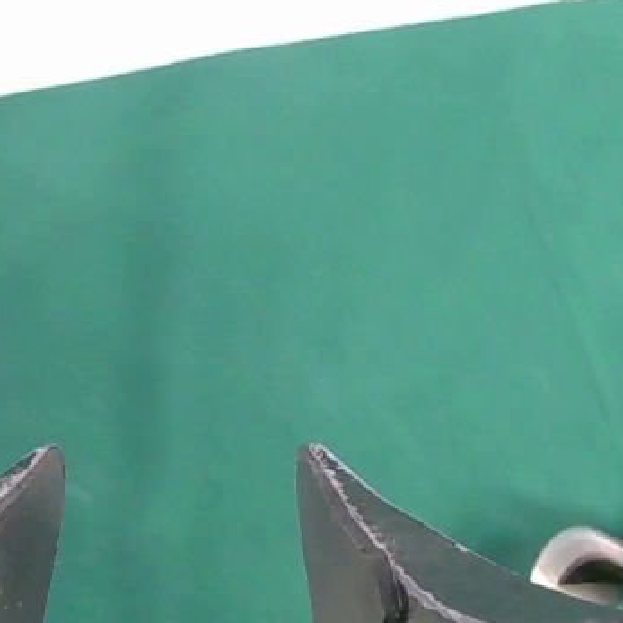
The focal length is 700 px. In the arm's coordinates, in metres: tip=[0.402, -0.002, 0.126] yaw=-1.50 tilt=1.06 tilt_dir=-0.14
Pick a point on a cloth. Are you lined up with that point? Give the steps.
Cloth: at (469, 254)
Spot straight below the gripper: (84, 462)
Error right in the picture ~ 0.177 m
Error up in the picture ~ 0.097 m
Picture right, in the arm's axes = (cos(yaw), sin(yaw)) = (cos(-1.50), sin(-1.50)) = (0.071, -0.997)
Picture up, in the arm's axes = (-sin(yaw), cos(yaw)) = (0.997, 0.071)
Move = error right * picture right + error up * picture up = 0.177 * (0.071, -0.997) + 0.097 * (0.997, 0.071) = (0.109, -0.170) m
New position = tip + move = (0.402, -0.002) + (0.109, -0.170) = (0.511, -0.172) m
Length of the move = sqrt(0.109**2 + (-0.170)**2) = 0.202 m
Lined up (within 0.02 m)? 0.202 >= 0.02, so no
